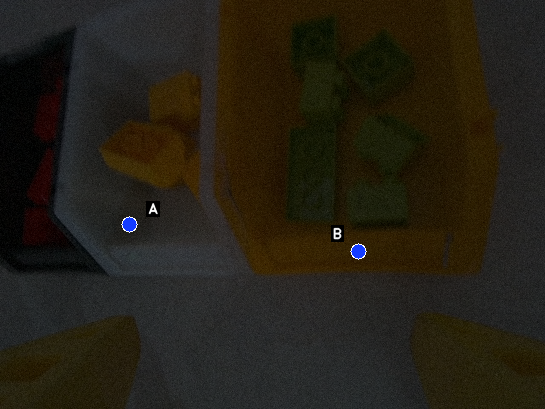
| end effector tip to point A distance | 200 millimeters |
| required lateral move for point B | Right |
